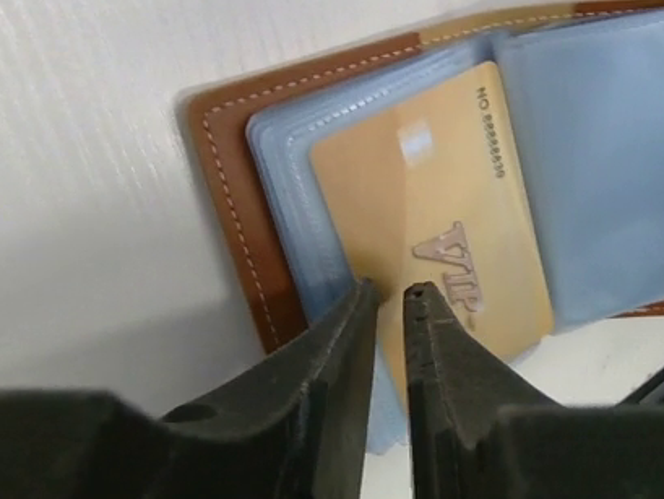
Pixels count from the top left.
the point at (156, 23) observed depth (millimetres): 125
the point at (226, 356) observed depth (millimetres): 154
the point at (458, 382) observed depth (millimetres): 84
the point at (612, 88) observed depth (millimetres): 151
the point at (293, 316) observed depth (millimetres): 153
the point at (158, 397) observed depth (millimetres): 149
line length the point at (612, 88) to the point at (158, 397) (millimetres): 131
